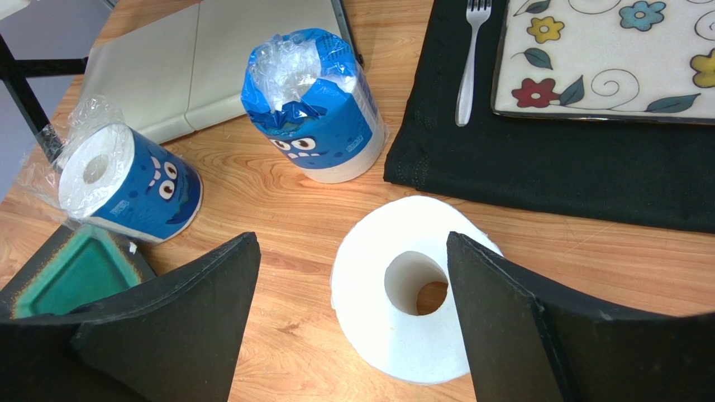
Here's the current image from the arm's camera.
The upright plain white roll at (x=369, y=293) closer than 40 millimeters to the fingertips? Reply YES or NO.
NO

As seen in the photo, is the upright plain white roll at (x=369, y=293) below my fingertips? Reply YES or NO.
YES

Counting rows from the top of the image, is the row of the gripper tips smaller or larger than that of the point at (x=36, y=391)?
smaller

